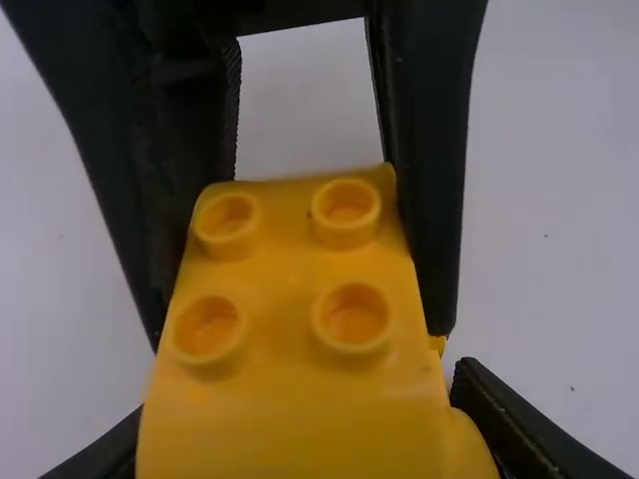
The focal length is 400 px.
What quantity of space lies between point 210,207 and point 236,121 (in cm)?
4.0

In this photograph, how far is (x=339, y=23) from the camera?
0.219m

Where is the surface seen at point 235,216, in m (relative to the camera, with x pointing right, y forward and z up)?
(-0.013, 0.063, 0.004)

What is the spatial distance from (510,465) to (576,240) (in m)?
0.091

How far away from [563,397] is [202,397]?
9.2cm

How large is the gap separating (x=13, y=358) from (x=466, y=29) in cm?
13.2

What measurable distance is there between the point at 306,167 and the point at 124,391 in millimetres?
94

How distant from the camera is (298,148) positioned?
0.157 m

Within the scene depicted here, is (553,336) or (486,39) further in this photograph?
(486,39)

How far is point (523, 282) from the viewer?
11.7 cm

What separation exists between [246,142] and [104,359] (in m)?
0.094

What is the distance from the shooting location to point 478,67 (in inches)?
7.47

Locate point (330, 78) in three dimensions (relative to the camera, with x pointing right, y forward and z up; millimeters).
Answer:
(5, 187, 77)

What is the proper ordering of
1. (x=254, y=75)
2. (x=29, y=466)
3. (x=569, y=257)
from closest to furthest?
1. (x=29, y=466)
2. (x=569, y=257)
3. (x=254, y=75)

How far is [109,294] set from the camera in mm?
120

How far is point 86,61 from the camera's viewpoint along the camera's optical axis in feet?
0.159

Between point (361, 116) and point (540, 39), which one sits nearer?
point (361, 116)

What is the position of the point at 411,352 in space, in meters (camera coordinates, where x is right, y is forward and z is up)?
(0.011, 0.049, -0.014)

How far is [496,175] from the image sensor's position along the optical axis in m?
0.144

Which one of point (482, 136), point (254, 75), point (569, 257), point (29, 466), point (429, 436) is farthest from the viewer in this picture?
point (254, 75)

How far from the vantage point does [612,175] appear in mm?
142

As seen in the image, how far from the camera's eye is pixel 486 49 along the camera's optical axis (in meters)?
0.199

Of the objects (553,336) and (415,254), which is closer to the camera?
(415,254)
